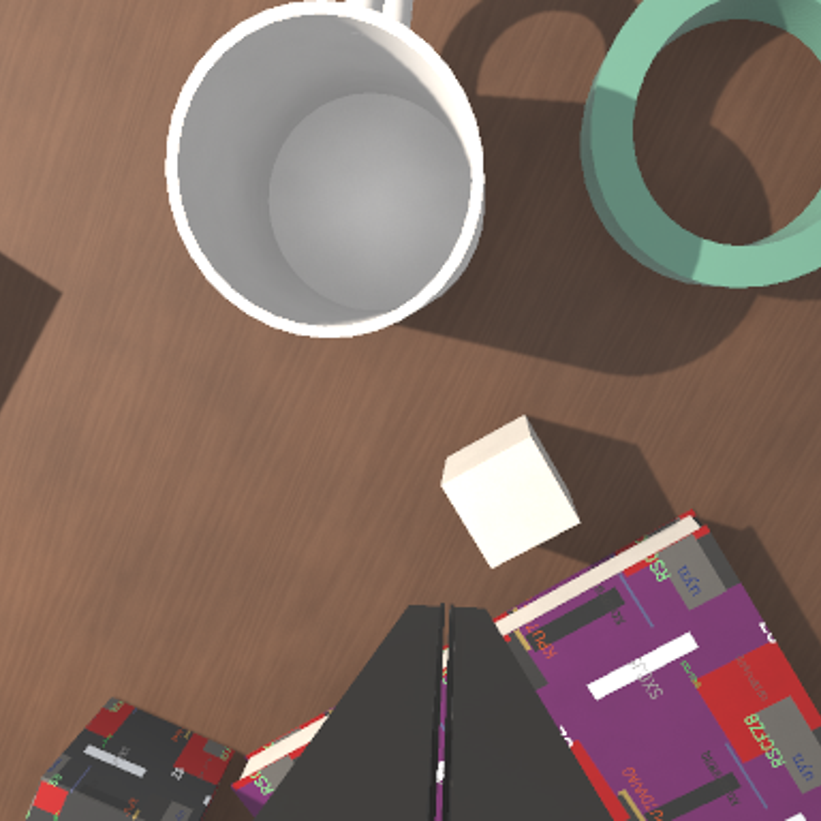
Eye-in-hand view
Query: how should u move the fingers to reach the mug at [326, 167] (side, height, depth)
(1) 46 millimeters right, 106 millimeters up and 137 millimeters forward (2) 46 millimeters right, 106 millimeters down and 137 millimeters forward (3) 46 millimeters left, 106 millimeters down and 137 millimeters forward (4) 46 millimeters left, 106 millimeters up and 137 millimeters forward
Result: 4
Query: need to line the fingers up with the block at [507, 492], which way, left or right?
(1) left (2) right
Result: 2
Query: Sideways, where's the book at [657, 693] compared to the fingertips?
(1) 79 millimeters left (2) 79 millimeters right
Result: 2
Query: Estimate the straight-line distance from the gripper tips to the spot at pixel [311, 274].
(1) 88 millimeters (2) 162 millimeters
Result: 2
Query: distance from fingertips to the spot at pixel [616, 127]?
(1) 169 millimeters (2) 65 millimeters (3) 105 millimeters (4) 273 millimeters
Result: 1
Query: Is the spot at pixel [544, 37] at a distance of less than 100 millimeters from the tips of the gripper fingers?
(1) No (2) Yes
Result: 1
Query: In the hand cam, gripper up or down to aim squarely at the book at [657, 693]?
(1) up (2) down
Result: 2
